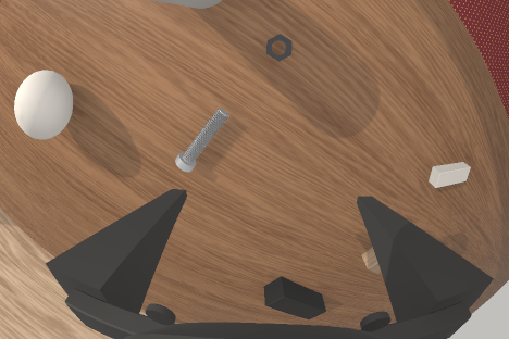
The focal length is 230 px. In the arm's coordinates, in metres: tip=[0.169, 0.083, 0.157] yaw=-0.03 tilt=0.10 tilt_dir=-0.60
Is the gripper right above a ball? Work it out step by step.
Ball: at (44, 104)
Where the gripper would land: (263, 120)
Error right in the picture ≈ -0.189 m
Error up in the picture ≈ 0.036 m
Picture right, in the arm's axes = (cos(yaw), sin(yaw)) = (cos(-0.03), sin(-0.03)) = (1.000, -0.030)
Picture up, in the arm's axes = (-sin(yaw), cos(yaw)) = (0.030, 1.000)
Move = error right × picture right + error up × picture up = -0.189 × (1.000, -0.030) + 0.036 × (0.030, 1.000) = (-0.188, 0.042) m
Goal = tip + move = (0.169, 0.083) + (-0.188, 0.042) = (-0.019, 0.125) m
Length of the move = √((-0.188)² + 0.042²) = 0.193 m
Lined up (within 0.02 m)? 0.193 ≥ 0.02, so no
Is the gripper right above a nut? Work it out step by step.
Nut: at (285, 40)
Where the gripper would land: (263, 120)
Error right in the picture ≈ 0.015 m
Error up in the picture ≈ 0.068 m
Picture right, in the arm's axes = (cos(yaw), sin(yaw)) = (cos(-0.03), sin(-0.03)) = (1.000, -0.030)
Picture up, in the arm's axes = (-sin(yaw), cos(yaw)) = (0.030, 1.000)
Move = error right × picture right + error up × picture up = 0.015 × (1.000, -0.030) + 0.068 × (0.030, 1.000) = (0.017, 0.068) m
Goal = tip + move = (0.169, 0.083) + (0.017, 0.068) = (0.186, 0.151) m
Length of the move = √(0.017² + 0.068²) = 0.070 m
Lined up (within 0.02 m)? 0.070 ≥ 0.02, so no
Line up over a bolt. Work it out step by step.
Bolt: at (201, 140)
Where the gripper would land: (263, 120)
Error right in the picture ≈ -0.053 m
Error up in the picture ≈ -0.014 m
Picture right, in the arm's axes = (cos(yaw), sin(yaw)) = (cos(-0.03), sin(-0.03)) = (1.000, -0.030)
Picture up, in the arm's axes = (-sin(yaw), cos(yaw)) = (0.030, 1.000)
Move = error right × picture right + error up × picture up = -0.053 × (1.000, -0.030) + (-0.014) × (0.030, 1.000) = (-0.053, -0.012) m
Goal = tip + move = (0.169, 0.083) + (-0.053, -0.012) = (0.116, 0.071) m
Length of the move = √((-0.053)² + (-0.012)²) = 0.054 m
Lined up to begin with (within 0.02 m)? 0.054 ≥ 0.02, so no
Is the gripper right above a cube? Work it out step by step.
Cube: at (371, 261)
Where the gripper would land: (263, 120)
Error right in the picture ≈ 0.144 m
Error up in the picture ≈ -0.185 m
Picture right, in the arm's axes = (cos(yaw), sin(yaw)) = (cos(-0.03), sin(-0.03)) = (1.000, -0.030)
Picture up, in the arm's axes = (-sin(yaw), cos(yaw)) = (0.030, 1.000)
Move = error right × picture right + error up × picture up = 0.144 × (1.000, -0.030) + (-0.185) × (0.030, 1.000) = (0.138, -0.189) m
Goal = tip + move = (0.169, 0.083) + (0.138, -0.189) = (0.307, -0.106) m
Length of the move = √(0.138² + (-0.189)²) = 0.234 m
Lined up (within 0.02 m)? 0.234 ≥ 0.02, so no
